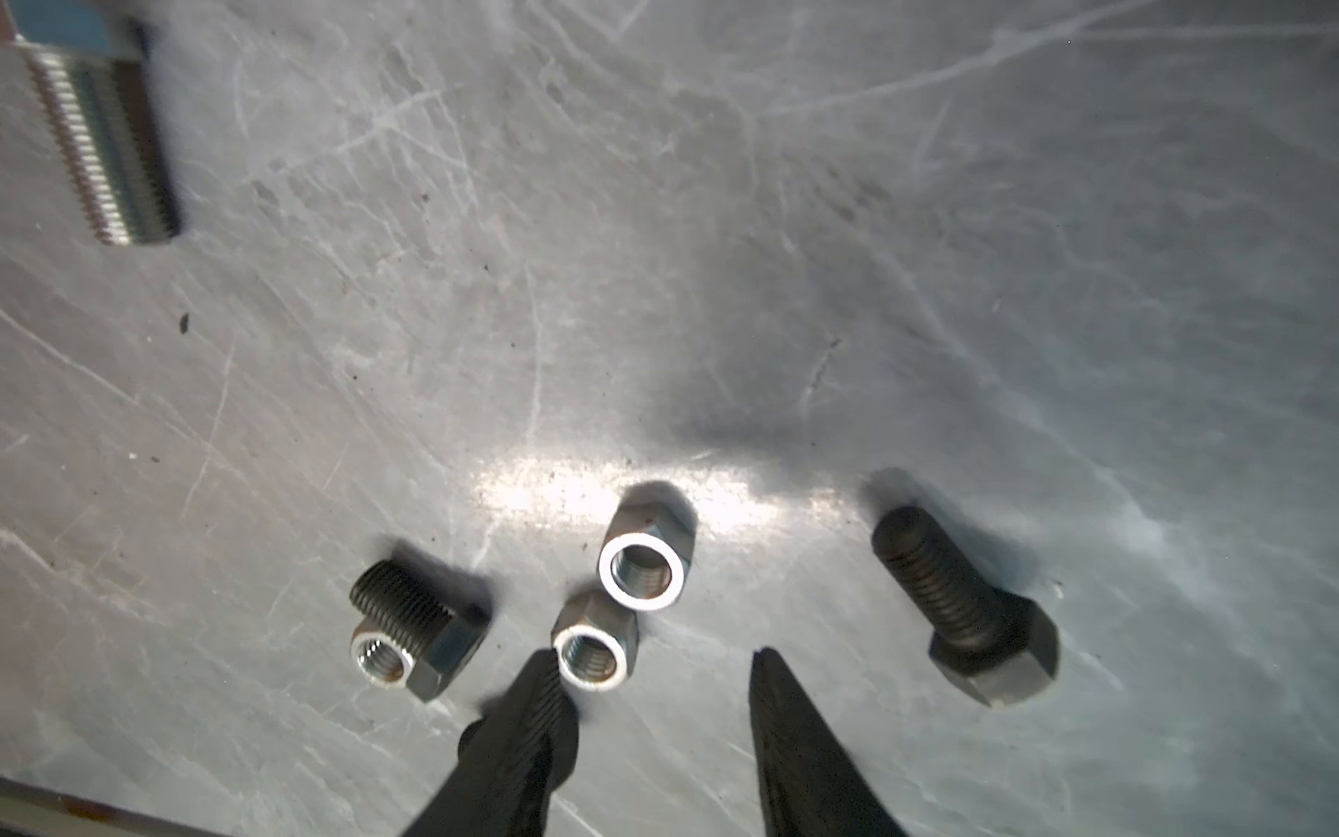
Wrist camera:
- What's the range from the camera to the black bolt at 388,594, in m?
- 0.145 metres
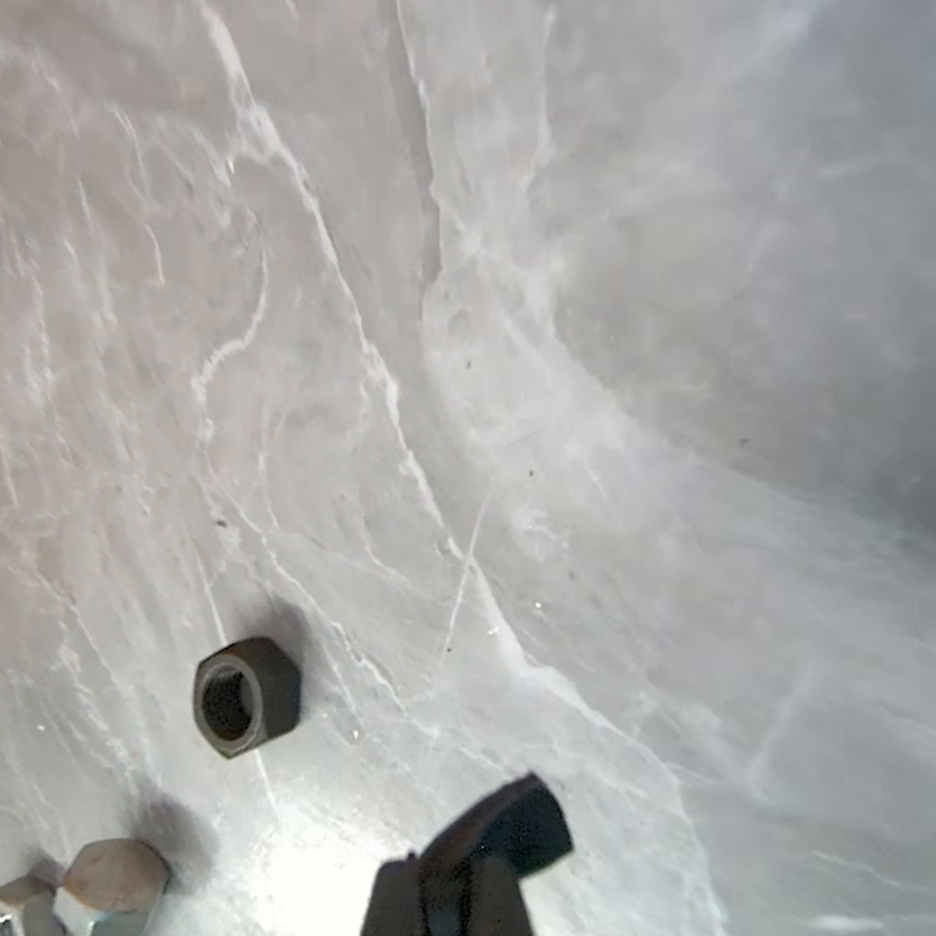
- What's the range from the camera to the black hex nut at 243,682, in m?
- 0.200 metres
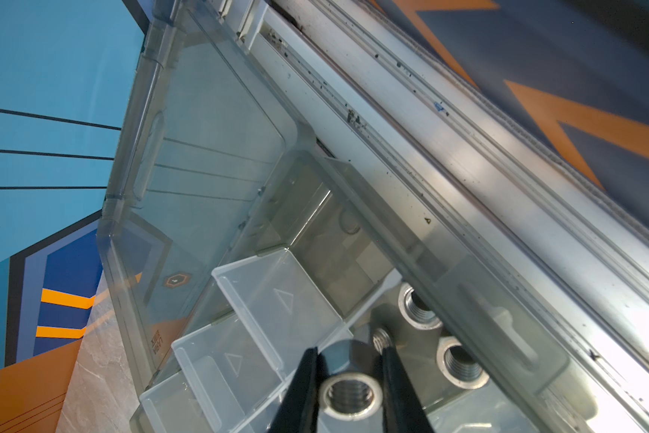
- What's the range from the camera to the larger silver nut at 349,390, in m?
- 0.087 metres
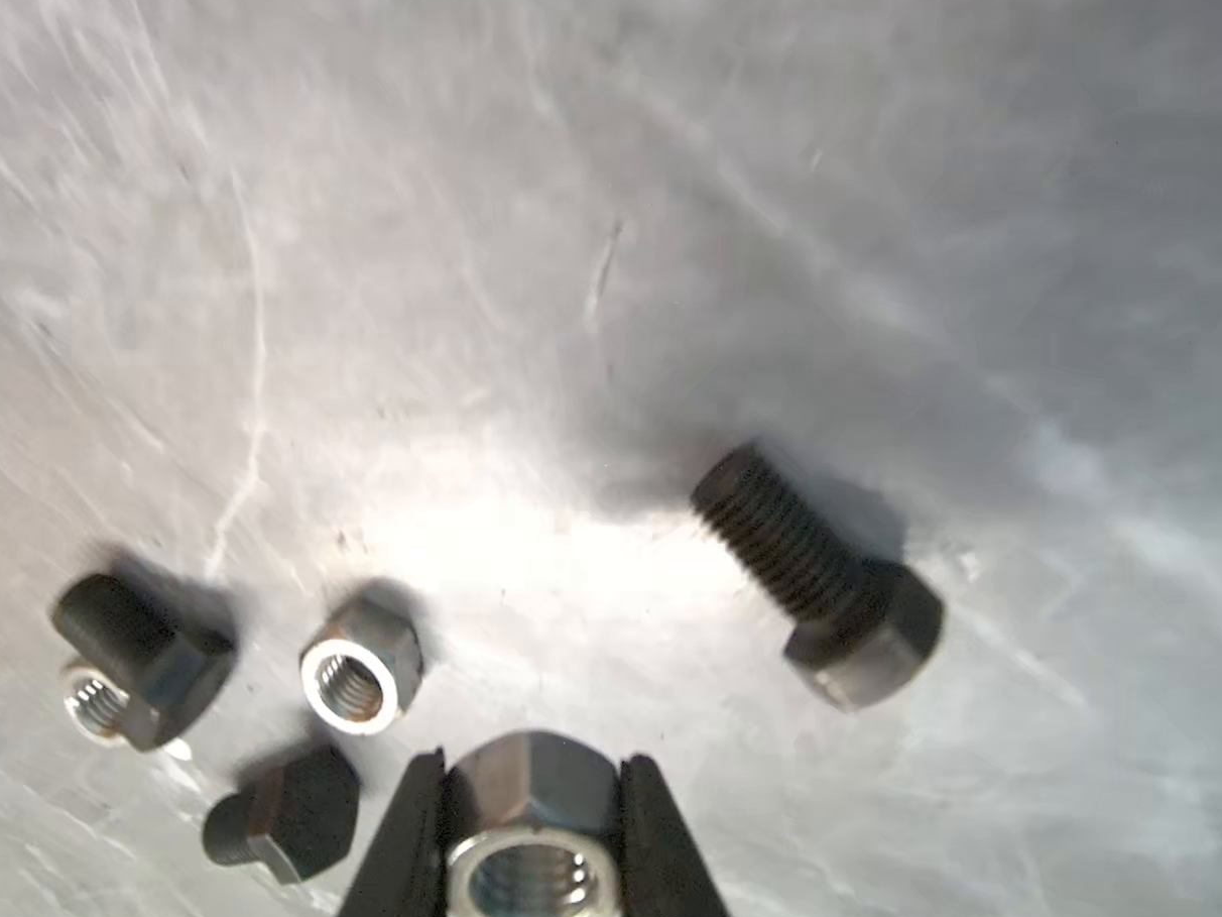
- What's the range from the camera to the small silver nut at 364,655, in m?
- 0.144 metres
